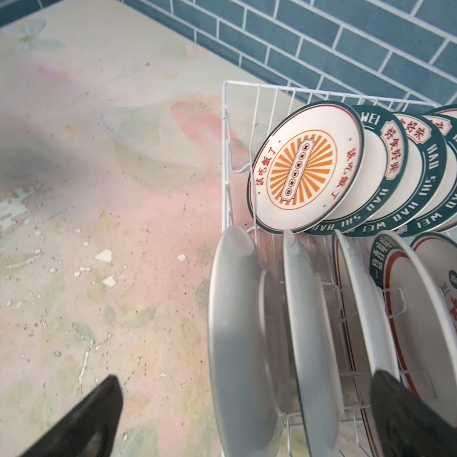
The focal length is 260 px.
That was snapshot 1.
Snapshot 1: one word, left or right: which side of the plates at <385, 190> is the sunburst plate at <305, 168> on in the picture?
Left.

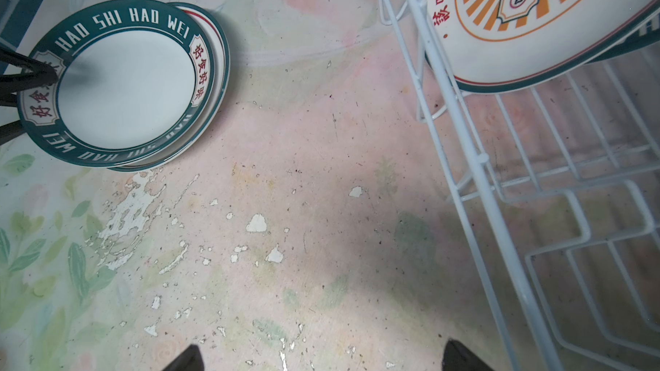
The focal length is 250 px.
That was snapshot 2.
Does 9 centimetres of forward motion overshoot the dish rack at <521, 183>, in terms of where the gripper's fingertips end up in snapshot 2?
No.

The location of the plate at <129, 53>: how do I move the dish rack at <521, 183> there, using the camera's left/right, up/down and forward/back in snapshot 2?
Left 39 centimetres / up 15 centimetres / forward 8 centimetres.

